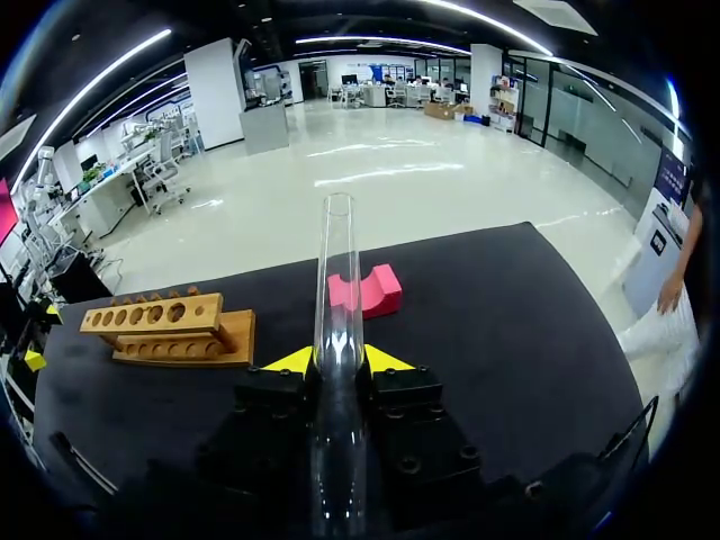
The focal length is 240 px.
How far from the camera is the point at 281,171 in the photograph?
262.9 cm

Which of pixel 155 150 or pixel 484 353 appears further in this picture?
pixel 155 150

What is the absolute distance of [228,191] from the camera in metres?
2.381

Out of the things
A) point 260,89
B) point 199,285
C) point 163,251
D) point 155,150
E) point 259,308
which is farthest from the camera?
point 260,89

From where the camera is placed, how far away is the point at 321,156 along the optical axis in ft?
9.419

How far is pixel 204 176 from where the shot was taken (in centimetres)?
290.2

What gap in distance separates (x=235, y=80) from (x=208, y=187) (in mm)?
2665

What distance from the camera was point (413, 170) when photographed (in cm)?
247.5

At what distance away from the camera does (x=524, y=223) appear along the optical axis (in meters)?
0.383

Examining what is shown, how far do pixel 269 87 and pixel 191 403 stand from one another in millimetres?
6268

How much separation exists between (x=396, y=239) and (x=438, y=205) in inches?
25.24

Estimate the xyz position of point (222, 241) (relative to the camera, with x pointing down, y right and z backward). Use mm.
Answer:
(-166, -983, -1717)

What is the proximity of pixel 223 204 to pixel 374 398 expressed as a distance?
2.544 meters

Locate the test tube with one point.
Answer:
[339,293]

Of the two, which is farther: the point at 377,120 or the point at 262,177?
the point at 377,120

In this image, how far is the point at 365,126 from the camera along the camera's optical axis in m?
3.885

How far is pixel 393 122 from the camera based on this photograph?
414.7cm

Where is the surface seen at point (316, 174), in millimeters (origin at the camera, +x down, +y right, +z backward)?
(-954, -315, -2473)
